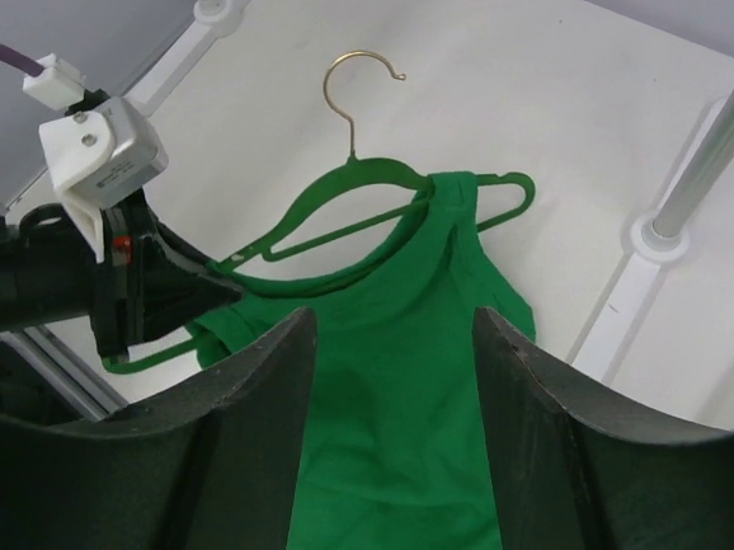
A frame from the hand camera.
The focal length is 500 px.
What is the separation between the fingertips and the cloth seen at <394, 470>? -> Close to 320mm.
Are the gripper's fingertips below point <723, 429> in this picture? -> No.
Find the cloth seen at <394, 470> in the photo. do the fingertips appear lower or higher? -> The fingertips are higher in the photo.
